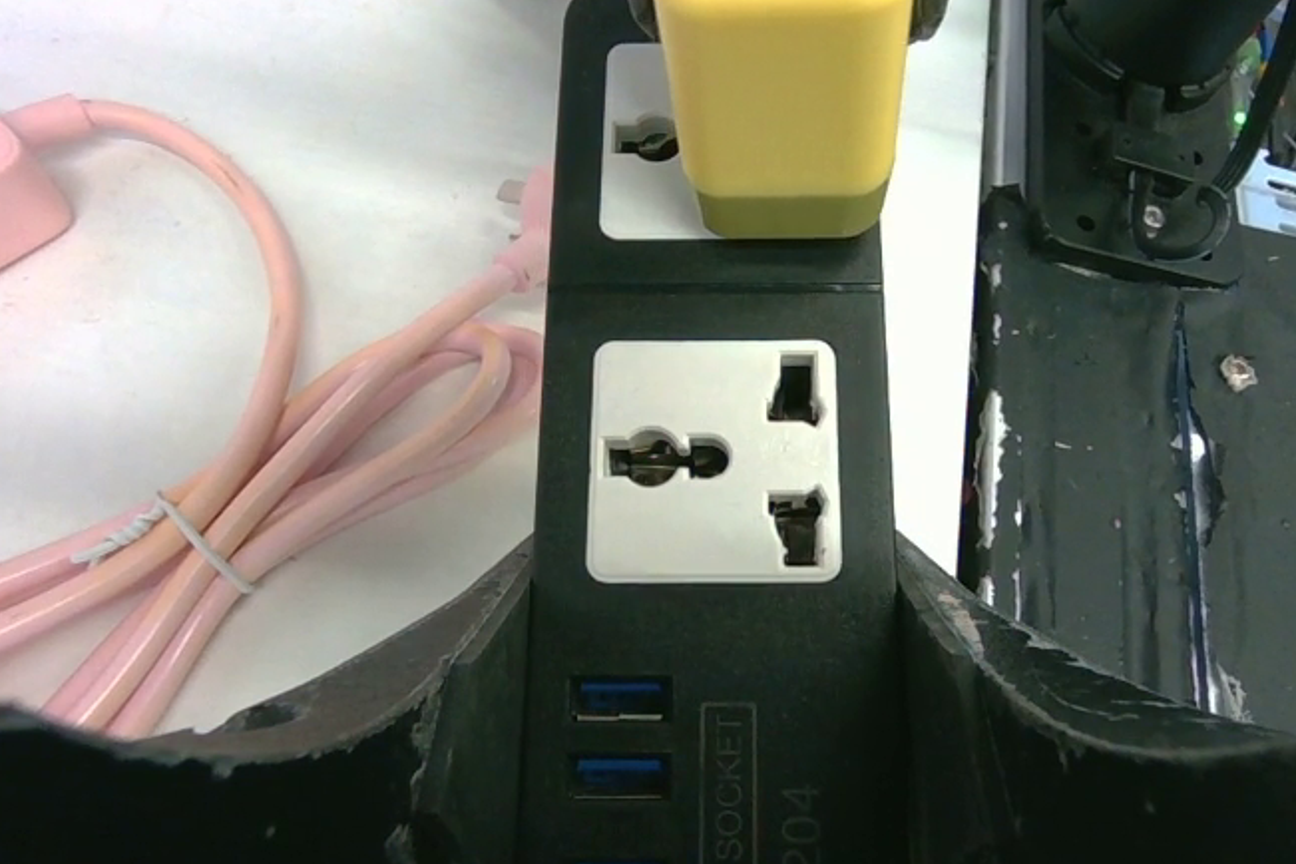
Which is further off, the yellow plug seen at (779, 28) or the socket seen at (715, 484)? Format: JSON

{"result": "socket"}

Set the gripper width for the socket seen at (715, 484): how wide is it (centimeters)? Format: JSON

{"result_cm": 3.3}

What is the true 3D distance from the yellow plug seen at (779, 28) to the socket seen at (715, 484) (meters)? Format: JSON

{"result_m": 0.057}

